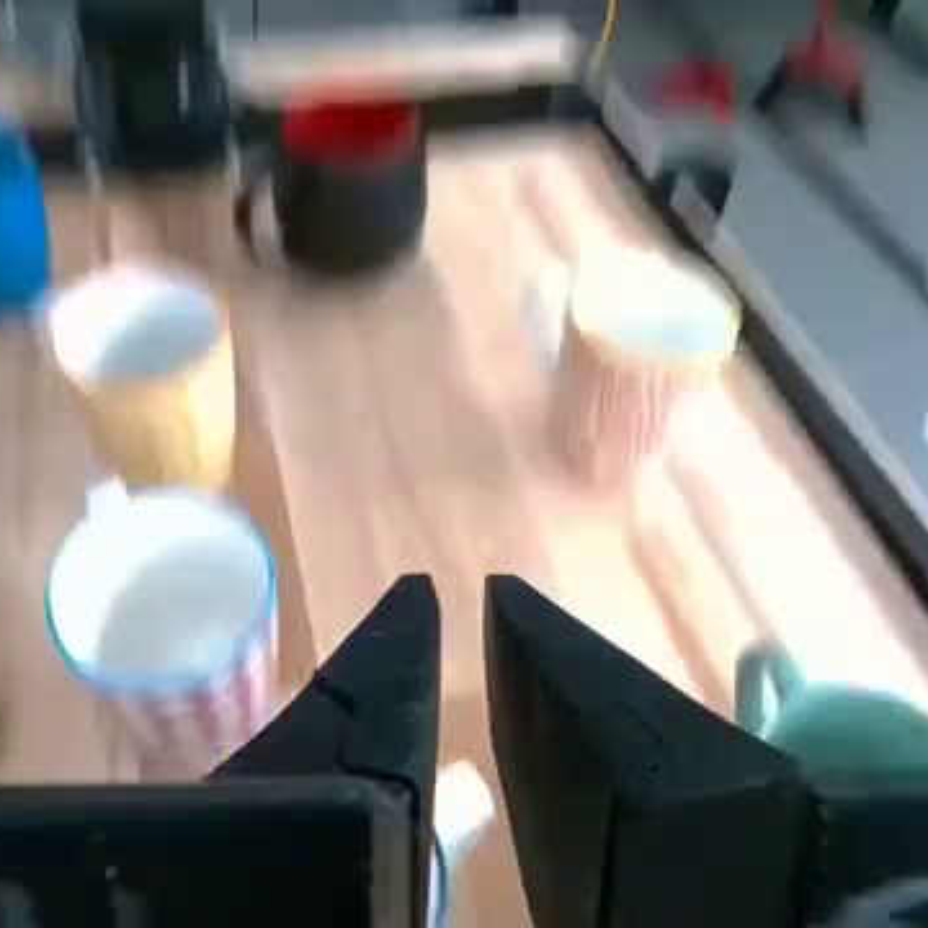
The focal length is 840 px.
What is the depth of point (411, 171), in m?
0.517
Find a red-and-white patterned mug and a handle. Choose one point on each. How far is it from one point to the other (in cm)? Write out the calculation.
Red-and-white patterned mug: pixel (163, 565), depth ≈ 34.5 cm
Handle: pixel (766, 671), depth ≈ 33.7 cm
Offset in the image plane ≈ 24.8 cm
Depth offset = 34.5 − 33.7 = 0.8 cm
Straight-line distance = √(offset in the image plane² + depth offset²) = √(24.8² + 0.8²) = 24.8 cm
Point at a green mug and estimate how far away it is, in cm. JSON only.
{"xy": [846, 725], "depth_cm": 31.5}
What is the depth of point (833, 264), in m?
2.028
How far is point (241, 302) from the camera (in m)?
0.571
